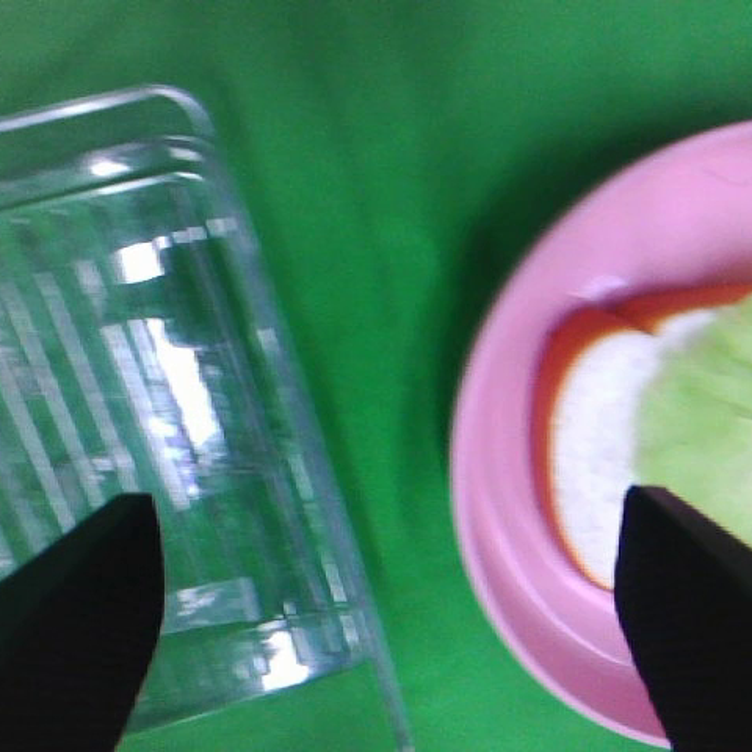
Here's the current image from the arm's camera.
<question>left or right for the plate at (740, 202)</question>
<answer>right</answer>
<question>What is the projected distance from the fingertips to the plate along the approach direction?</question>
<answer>143 millimetres</answer>
